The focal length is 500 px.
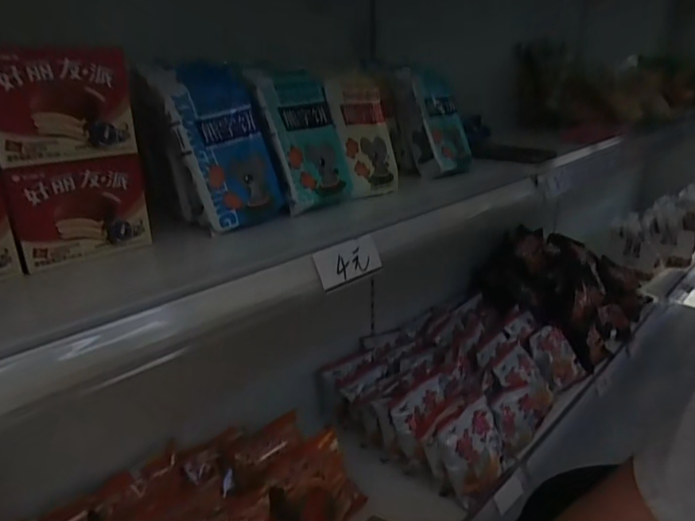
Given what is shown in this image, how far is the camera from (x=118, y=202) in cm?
44.5

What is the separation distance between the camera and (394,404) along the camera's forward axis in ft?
2.836

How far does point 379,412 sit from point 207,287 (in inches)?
23.18

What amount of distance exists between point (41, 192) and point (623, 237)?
1.823 meters

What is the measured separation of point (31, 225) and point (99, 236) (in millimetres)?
52

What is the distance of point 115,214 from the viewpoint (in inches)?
17.58

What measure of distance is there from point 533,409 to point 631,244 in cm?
110.4

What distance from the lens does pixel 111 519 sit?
668 mm

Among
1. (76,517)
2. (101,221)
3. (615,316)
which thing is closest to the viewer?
(101,221)

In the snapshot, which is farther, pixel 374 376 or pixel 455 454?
pixel 374 376

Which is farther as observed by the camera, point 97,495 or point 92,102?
point 97,495

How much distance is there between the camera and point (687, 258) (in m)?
1.837

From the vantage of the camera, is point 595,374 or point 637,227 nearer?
point 595,374

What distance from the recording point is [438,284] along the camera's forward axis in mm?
1198

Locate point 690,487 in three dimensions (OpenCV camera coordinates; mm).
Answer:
(220, 146, 320)

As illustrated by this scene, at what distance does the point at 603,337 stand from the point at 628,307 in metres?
0.244

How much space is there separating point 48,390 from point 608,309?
1.389 m

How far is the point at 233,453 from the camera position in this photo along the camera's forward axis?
791mm

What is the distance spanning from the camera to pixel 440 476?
32.50 inches

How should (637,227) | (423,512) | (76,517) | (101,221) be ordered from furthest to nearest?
1. (637,227)
2. (423,512)
3. (76,517)
4. (101,221)

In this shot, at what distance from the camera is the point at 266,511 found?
0.684m

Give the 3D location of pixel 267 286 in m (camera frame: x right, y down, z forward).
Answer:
(-0.066, 0.021, 0.413)

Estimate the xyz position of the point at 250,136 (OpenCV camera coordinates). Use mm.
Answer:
(-98, -126, 507)
